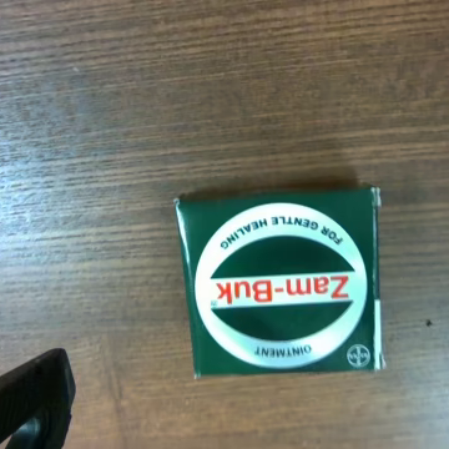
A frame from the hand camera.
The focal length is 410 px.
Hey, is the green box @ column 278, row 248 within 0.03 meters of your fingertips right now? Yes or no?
no
